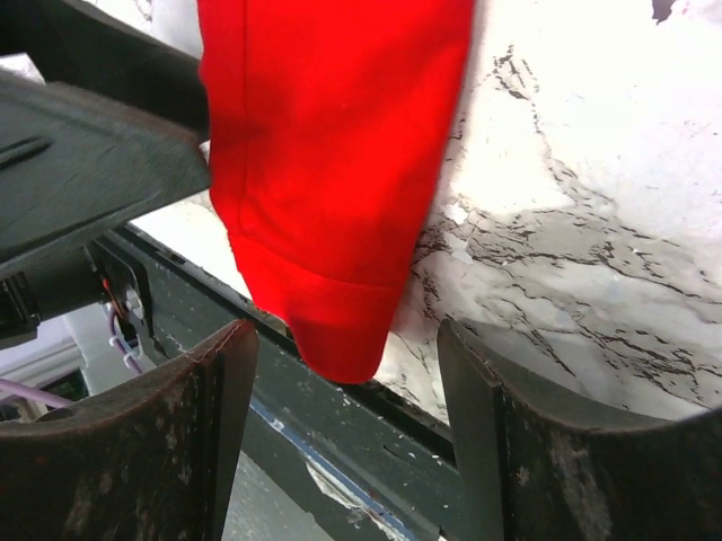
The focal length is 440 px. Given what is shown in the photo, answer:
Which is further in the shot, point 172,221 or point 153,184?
point 172,221

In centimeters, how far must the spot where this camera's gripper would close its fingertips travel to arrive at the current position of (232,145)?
7.6

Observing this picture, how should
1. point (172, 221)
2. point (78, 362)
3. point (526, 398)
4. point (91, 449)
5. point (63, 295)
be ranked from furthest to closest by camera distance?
point (78, 362) > point (63, 295) > point (172, 221) > point (526, 398) > point (91, 449)

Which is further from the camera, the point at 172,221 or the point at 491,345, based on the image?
the point at 172,221

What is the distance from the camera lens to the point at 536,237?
11.9cm

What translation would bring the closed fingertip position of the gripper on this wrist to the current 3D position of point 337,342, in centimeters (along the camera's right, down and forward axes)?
(-0.3, 0.4, 0.1)

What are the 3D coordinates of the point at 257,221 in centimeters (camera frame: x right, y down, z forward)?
(-3.7, -1.8, 15.4)

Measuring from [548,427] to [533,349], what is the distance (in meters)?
0.07

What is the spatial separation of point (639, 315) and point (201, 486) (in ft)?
0.36

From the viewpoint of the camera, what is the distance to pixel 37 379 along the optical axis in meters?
0.69

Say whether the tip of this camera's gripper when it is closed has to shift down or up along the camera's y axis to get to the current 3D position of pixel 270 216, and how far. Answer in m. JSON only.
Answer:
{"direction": "up", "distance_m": 0.039}

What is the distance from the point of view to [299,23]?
0.409 feet

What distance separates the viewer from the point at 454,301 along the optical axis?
146mm

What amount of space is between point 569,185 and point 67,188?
12.3 cm

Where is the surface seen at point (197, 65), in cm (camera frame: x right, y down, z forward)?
(-6.3, -7.8, 16.5)

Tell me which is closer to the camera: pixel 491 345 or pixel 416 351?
pixel 491 345

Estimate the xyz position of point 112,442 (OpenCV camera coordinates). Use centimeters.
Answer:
(-3.7, 2.5, 6.4)

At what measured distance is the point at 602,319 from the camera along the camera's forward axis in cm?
11.4

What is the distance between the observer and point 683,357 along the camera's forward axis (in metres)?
0.10

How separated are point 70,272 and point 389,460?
33.0 cm

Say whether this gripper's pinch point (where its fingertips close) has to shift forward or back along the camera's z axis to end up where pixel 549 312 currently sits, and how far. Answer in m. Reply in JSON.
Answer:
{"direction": "back", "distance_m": 0.025}

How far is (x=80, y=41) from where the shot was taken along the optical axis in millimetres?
160

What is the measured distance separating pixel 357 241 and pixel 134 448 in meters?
0.08

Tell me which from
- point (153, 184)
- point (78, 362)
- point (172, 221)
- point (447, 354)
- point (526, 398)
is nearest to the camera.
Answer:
point (526, 398)

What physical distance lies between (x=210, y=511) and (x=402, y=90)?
0.12m

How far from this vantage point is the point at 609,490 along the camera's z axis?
1.99 inches

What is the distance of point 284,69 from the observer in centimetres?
13.2
